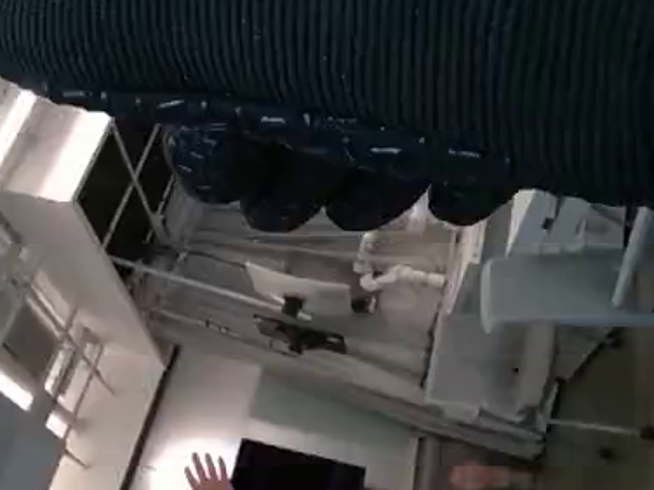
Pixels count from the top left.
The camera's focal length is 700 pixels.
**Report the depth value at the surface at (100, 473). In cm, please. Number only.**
438.1

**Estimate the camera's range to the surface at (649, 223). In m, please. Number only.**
1.299

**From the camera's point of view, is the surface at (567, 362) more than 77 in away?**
Yes.

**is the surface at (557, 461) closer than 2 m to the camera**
No.

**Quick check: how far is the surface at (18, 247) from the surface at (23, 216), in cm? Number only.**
29.1

